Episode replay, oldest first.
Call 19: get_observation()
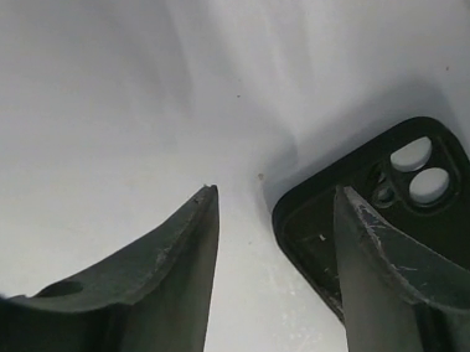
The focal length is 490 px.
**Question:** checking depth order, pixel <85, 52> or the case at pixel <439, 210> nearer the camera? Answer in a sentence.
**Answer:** Between pixel <85, 52> and the case at pixel <439, 210>, the lens is nearest to pixel <85, 52>.

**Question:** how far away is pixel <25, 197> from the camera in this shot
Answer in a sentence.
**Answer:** Relative to the camera, pixel <25, 197> sits at a depth of 0.177 m.

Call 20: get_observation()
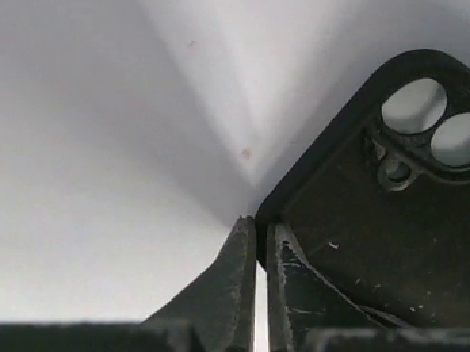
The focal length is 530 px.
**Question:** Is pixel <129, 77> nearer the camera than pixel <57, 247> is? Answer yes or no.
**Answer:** yes

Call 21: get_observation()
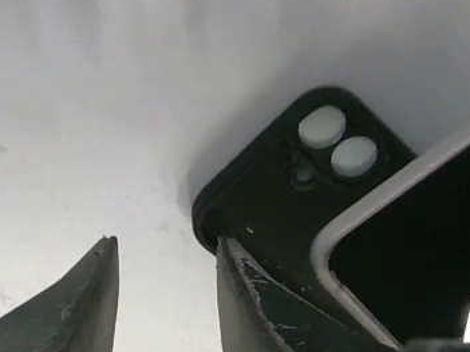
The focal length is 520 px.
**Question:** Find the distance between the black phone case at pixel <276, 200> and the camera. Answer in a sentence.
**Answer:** The depth at the black phone case at pixel <276, 200> is 0.194 m.

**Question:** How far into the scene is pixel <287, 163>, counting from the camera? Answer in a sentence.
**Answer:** The camera is separated from pixel <287, 163> by 0.188 m.

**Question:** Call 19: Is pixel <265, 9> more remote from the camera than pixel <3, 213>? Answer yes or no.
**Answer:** no

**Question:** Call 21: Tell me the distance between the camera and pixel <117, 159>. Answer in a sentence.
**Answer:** The image puts pixel <117, 159> at a depth of 0.187 m.

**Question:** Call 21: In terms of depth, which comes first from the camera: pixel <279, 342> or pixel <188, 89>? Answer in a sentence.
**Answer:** Checking pixel <279, 342> against pixel <188, 89>, the one with less depth is pixel <279, 342>.

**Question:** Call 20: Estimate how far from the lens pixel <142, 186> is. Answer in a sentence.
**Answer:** Pixel <142, 186> lies at roughly 0.147 m from the camera.

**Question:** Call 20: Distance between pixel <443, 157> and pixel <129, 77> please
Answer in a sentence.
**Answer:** The estimated distance from pixel <129, 77> to pixel <443, 157> is 0.085 m.

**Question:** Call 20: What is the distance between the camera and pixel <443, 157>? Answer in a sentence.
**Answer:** The z-distance from the camera to pixel <443, 157> is 0.141 m.

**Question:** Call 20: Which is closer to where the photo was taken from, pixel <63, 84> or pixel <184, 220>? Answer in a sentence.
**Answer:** Comparing pixel <63, 84> and pixel <184, 220>, the smaller distance from the camera belongs to pixel <63, 84>.

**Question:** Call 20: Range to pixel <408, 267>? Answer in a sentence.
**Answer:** The camera is separated from pixel <408, 267> by 0.157 m.

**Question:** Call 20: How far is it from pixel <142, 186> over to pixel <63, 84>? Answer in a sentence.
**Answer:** The 3D distance between pixel <142, 186> and pixel <63, 84> comes to 0.034 m.

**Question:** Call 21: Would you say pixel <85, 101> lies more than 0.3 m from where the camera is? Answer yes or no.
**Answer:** no

